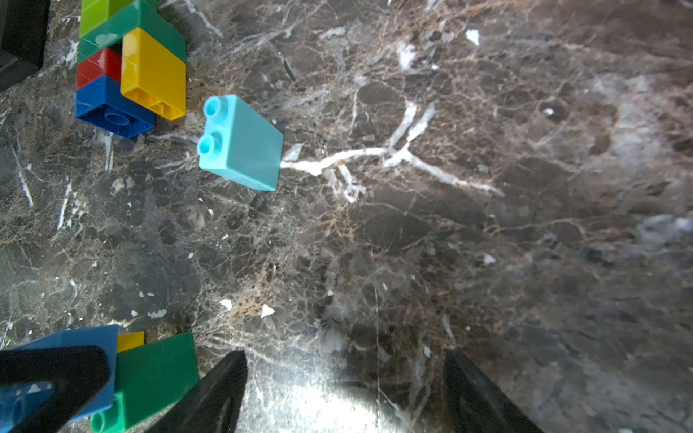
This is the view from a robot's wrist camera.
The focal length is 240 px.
- Would the test x > width / 2 evaluate to true for the light blue brick @ column 239, row 145?
= no
- Compared with the light blue brick @ column 239, row 145, does the green brick @ column 157, row 375 have more room between it and the photo's bottom edge?
= no
